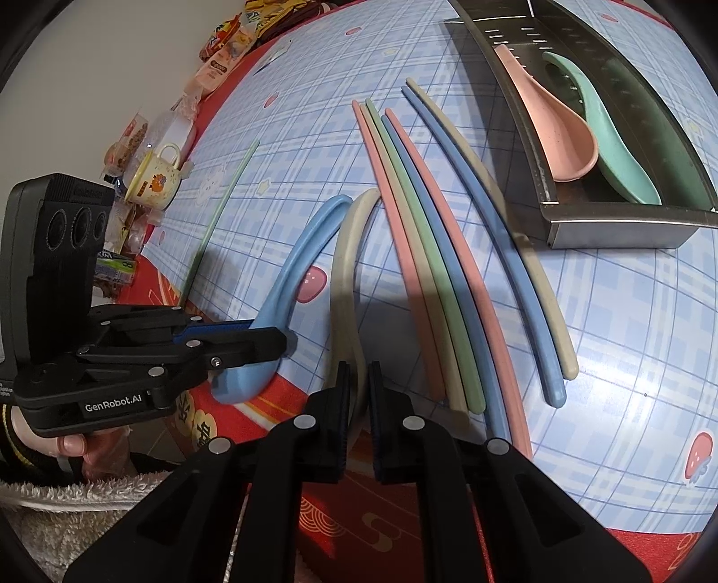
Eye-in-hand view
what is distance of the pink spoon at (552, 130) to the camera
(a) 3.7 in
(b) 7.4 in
(a) 3.7 in
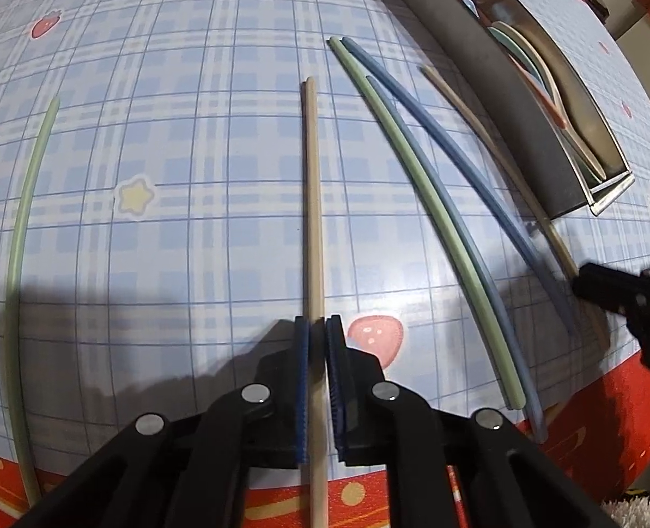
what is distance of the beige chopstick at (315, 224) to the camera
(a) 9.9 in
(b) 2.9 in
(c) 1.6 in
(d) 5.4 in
(d) 5.4 in
